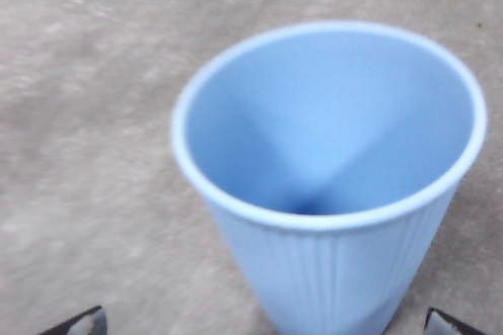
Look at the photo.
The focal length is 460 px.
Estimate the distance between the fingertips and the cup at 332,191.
~7.2 centimeters
